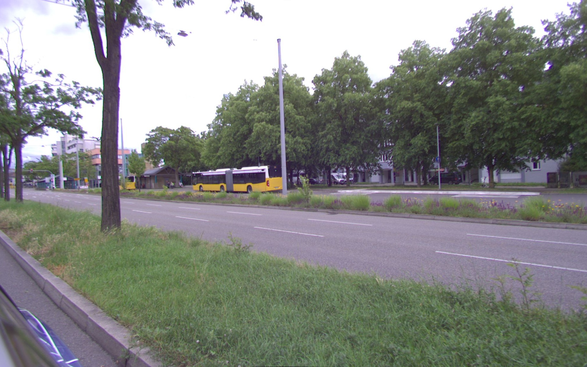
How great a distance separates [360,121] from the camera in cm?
3624

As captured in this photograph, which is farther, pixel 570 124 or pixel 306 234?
pixel 570 124

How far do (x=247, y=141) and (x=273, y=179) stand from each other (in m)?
10.5

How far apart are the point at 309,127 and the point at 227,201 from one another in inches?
615

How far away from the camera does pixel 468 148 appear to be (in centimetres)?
2751

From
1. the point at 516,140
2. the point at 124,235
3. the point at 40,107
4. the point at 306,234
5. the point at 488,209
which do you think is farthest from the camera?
the point at 516,140

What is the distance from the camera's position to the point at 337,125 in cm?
3461

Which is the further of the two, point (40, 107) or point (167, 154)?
point (167, 154)

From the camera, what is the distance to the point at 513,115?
24.3 m

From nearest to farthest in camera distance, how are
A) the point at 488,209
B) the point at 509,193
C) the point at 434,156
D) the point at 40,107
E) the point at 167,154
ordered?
the point at 488,209
the point at 40,107
the point at 509,193
the point at 434,156
the point at 167,154

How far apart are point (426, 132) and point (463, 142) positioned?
4.29 metres

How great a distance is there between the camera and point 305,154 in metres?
34.6

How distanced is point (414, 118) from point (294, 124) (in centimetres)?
1298

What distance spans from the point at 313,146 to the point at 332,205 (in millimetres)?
22074

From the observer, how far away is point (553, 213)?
10.8 m

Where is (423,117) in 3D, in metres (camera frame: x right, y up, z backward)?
(13.20, 6.21, -29.90)

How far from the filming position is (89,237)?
7406 millimetres

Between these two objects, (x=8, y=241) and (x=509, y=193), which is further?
(x=509, y=193)

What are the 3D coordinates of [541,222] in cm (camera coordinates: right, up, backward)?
(861, -133, -1040)

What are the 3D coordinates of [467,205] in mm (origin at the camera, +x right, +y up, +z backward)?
(7015, -892, -11985)

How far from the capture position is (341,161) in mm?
34695

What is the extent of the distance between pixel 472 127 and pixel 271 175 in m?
19.3

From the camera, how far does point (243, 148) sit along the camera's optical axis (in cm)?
3814
